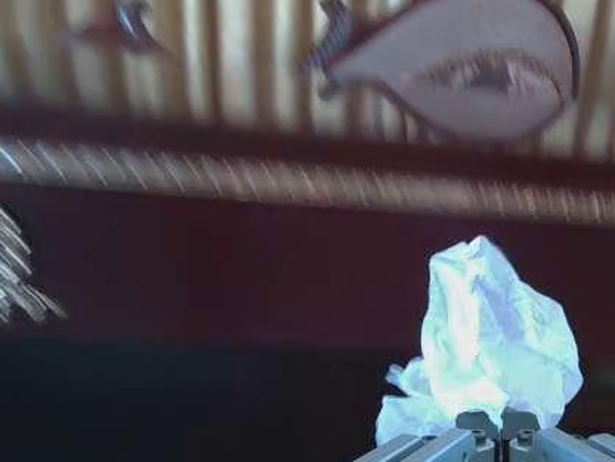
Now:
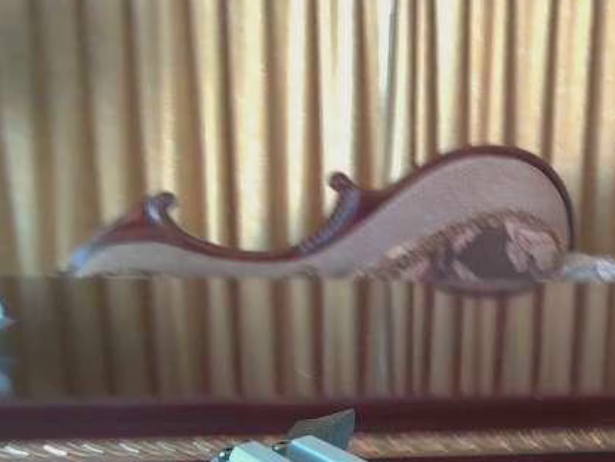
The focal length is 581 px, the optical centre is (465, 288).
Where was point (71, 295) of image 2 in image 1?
[28, 48]
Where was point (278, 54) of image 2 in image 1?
out of view
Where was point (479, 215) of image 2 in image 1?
[480, 52]
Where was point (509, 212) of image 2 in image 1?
[512, 52]
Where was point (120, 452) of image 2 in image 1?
[84, 173]
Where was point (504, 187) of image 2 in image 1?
[510, 26]
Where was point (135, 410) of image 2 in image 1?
[98, 125]
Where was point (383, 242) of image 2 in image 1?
[377, 71]
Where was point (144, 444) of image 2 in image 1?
[110, 164]
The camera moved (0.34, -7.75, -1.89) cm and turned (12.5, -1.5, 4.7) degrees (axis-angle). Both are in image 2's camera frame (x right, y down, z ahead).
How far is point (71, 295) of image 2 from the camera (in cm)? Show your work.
In image 1: (28, 48)
Lens distortion: too large to triangulate
Estimated depth ≈ 61.2 cm
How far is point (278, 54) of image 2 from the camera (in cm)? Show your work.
In image 1: out of view, so can't triangulate
Estimated depth ≈ 229.4 cm
